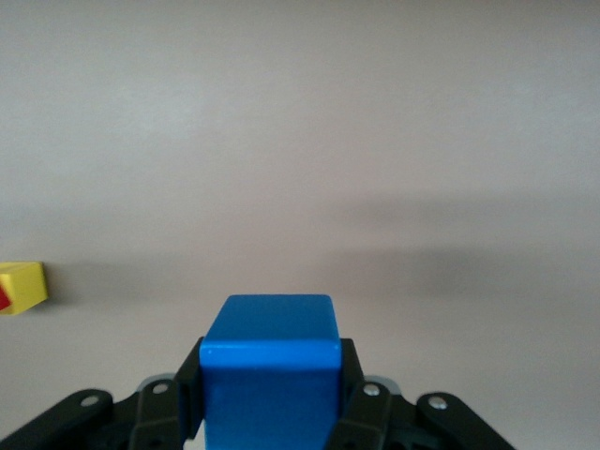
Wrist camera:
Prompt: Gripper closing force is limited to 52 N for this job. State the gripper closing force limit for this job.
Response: 52 N

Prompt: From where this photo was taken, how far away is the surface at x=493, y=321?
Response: Its depth is about 440 mm.

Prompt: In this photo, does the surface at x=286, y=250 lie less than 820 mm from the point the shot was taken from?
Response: yes

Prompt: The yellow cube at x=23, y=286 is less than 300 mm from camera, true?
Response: no

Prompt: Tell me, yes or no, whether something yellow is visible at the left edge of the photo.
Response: Yes, something yellow is visible at the left edge.

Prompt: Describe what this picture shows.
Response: A black gripper has a blue block between its fingers over a plain pale surface, with a yellow block with a red patch partly in view at the left edge.

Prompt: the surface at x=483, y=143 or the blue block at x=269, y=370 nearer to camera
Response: The blue block at x=269, y=370 is the nearer one.

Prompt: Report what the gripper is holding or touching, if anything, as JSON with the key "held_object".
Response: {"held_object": "blue block"}

